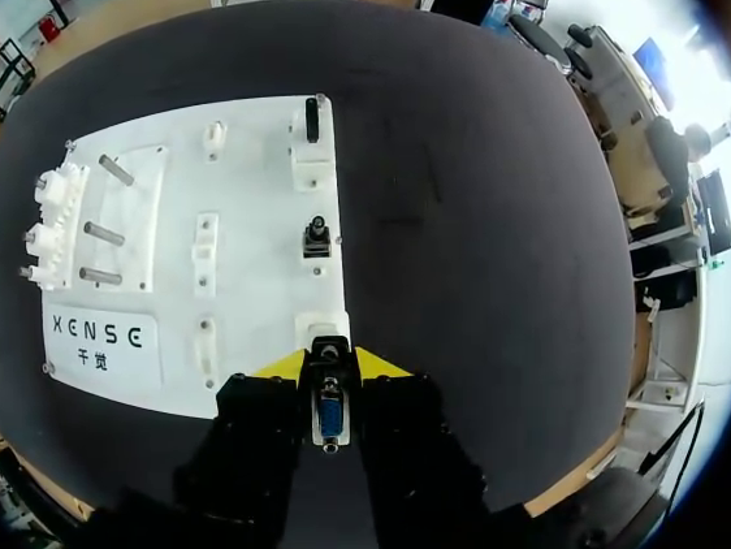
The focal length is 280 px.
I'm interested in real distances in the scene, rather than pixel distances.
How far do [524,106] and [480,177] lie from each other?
0.542 feet

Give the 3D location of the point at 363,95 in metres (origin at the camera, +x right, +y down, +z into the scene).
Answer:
(0.001, -0.162, 0.213)

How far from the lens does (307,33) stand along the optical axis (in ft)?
0.697

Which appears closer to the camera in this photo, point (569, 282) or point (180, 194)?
point (180, 194)

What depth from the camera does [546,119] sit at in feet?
0.882

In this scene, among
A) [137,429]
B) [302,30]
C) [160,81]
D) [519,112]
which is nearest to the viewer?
[137,429]

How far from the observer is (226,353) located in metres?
0.163

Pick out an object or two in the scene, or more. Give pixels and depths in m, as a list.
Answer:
- multi-pin plug (328, 415): 0.094 m

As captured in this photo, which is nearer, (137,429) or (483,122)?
(137,429)

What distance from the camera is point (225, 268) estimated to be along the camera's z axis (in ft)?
0.553

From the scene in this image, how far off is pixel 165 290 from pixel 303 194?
12.2 cm

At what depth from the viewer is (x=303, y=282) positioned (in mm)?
178

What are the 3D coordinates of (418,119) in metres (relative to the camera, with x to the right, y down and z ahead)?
(0.051, -0.141, 0.221)

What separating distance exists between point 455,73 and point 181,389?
0.404 meters

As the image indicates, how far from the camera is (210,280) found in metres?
0.165

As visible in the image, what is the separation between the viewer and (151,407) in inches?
5.64

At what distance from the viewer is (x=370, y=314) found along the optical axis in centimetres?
19.2

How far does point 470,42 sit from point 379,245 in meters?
0.340
